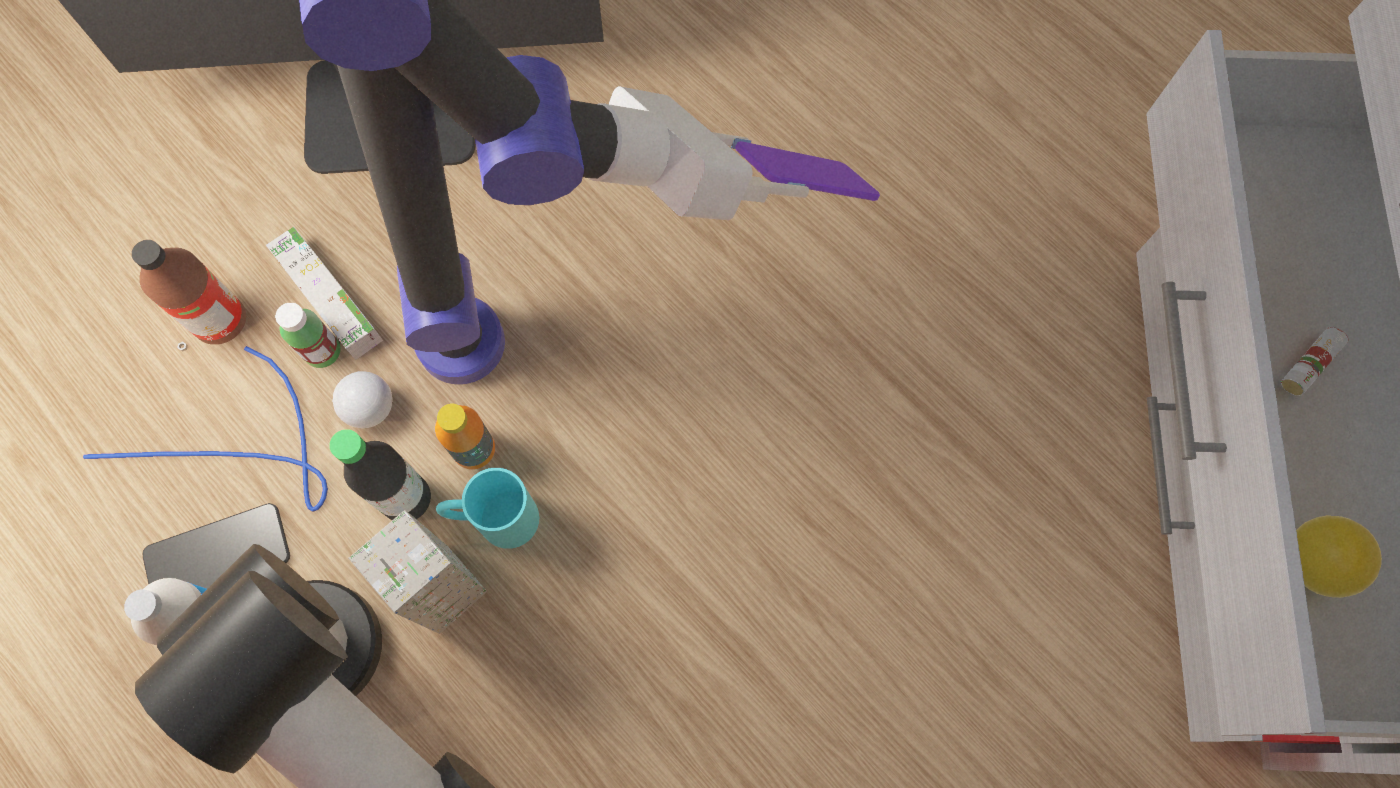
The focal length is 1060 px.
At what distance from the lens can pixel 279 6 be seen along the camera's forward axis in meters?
1.188

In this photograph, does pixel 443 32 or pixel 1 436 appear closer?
pixel 443 32

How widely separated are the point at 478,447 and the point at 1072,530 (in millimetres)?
692

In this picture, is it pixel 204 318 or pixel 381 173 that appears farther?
pixel 204 318

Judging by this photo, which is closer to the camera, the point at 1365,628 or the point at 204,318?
the point at 1365,628

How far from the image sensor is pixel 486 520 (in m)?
1.231

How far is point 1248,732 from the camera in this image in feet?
2.687

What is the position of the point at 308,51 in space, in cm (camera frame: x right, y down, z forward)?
(-46.6, -40.8, 126.5)

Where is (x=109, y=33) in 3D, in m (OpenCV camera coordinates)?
(-0.670, -0.409, 1.206)

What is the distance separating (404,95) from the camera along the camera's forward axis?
0.782m

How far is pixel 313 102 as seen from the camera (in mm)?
1398

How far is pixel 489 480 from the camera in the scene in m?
1.178

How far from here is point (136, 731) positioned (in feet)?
3.796

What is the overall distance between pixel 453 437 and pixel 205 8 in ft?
1.815

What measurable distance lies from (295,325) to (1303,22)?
4.555 ft

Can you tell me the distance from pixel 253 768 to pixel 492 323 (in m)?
0.557

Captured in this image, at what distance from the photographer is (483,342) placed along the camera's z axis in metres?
1.268
